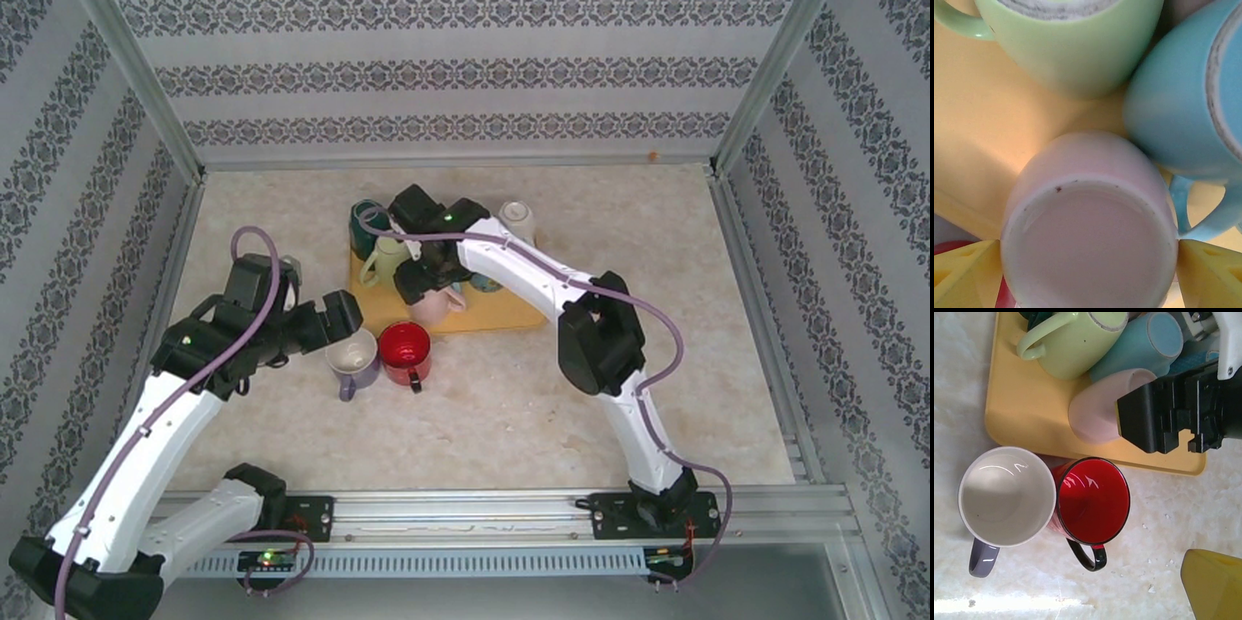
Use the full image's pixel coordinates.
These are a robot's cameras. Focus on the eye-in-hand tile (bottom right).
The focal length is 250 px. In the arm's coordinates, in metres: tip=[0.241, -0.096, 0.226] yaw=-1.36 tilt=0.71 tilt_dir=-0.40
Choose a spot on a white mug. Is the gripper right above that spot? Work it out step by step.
White mug: pixel (1007, 494)
Going straight down, the gripper lands at: (974, 517)
Gap right in the picture ≈ 0.039 m
Gap up in the picture ≈ 0.024 m
Picture right, in the arm's axes = (cos(yaw), sin(yaw)) = (cos(-1.36), sin(-1.36)) = (0.209, -0.978)
Picture up, in the arm's axes = (-sin(yaw), cos(yaw)) = (0.978, 0.209)
Move = gap right × picture right + gap up × picture up = 0.039 × (0.209, -0.978) + 0.024 × (0.978, 0.209) = (0.032, -0.033) m
Goal = tip + move = (0.241, -0.096) + (0.032, -0.033) = (0.273, -0.129) m
Distance to move = √(0.032² + (-0.033)²) = 0.046 m
Lined up (within 0.02 m)? 0.046 ≥ 0.02, so no
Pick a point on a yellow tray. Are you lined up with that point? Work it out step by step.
Yellow tray: pixel (1020, 421)
Going straight down, the gripper lands at: (974, 517)
Gap right in the picture ≈ 0.053 m
Gap up in the picture ≈ 0.115 m
Picture right, in the arm's axes = (cos(yaw), sin(yaw)) = (cos(-1.36), sin(-1.36)) = (0.209, -0.978)
Picture up, in the arm's axes = (-sin(yaw), cos(yaw)) = (0.978, 0.209)
Move = gap right × picture right + gap up × picture up = 0.053 × (0.209, -0.978) + 0.115 × (0.978, 0.209) = (0.124, -0.028) m
Goal = tip + move = (0.241, -0.096) + (0.124, -0.028) = (0.365, -0.124) m
Distance to move = √(0.124² + (-0.028)²) = 0.127 m
Lined up (within 0.02 m)? 0.127 ≥ 0.02, so no
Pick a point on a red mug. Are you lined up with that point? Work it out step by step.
Red mug: pixel (1093, 499)
Going straight down, the gripper lands at: (974, 517)
Gap right in the picture ≈ 0.144 m
Gap up in the picture ≈ 0.018 m
Picture right, in the arm's axes = (cos(yaw), sin(yaw)) = (cos(-1.36), sin(-1.36)) = (0.209, -0.978)
Picture up, in the arm's axes = (-sin(yaw), cos(yaw)) = (0.978, 0.209)
Move = gap right × picture right + gap up × picture up = 0.144 × (0.209, -0.978) + 0.018 × (0.978, 0.209) = (0.048, -0.137) m
Goal = tip + move = (0.241, -0.096) + (0.048, -0.137) = (0.289, -0.233) m
Distance to move = √(0.048² + (-0.137)²) = 0.145 m
Lined up (within 0.02 m)? 0.145 ≥ 0.02, so no
